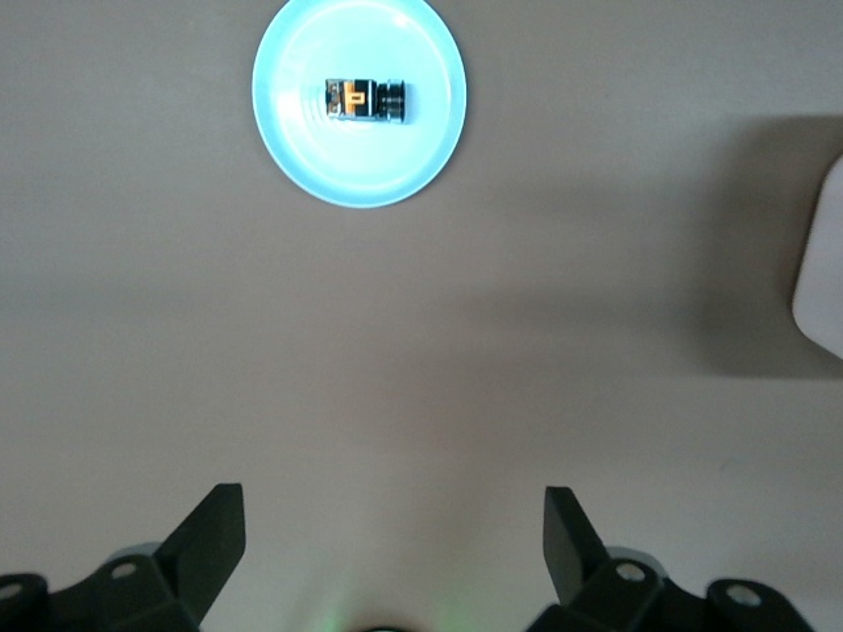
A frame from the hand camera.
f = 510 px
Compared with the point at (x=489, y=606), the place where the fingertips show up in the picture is higher.
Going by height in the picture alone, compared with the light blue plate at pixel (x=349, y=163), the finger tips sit lower.
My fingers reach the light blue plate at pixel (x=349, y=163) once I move 6.1 cm left, 18.0 cm up and 32.4 cm forward.
